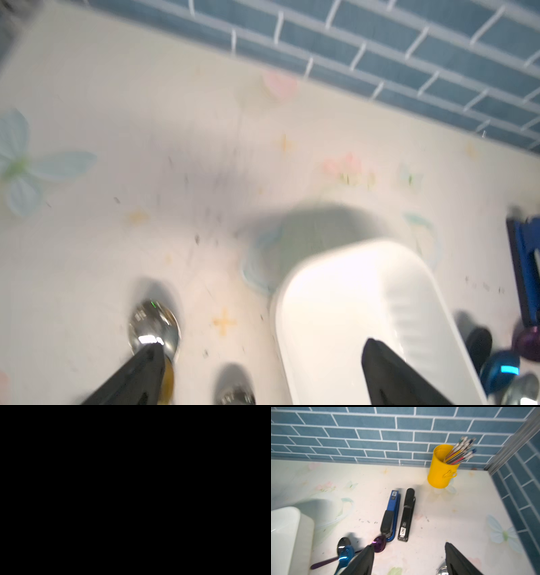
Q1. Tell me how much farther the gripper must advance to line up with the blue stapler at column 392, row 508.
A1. 6.8 inches.

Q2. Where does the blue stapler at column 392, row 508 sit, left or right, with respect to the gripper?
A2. Left.

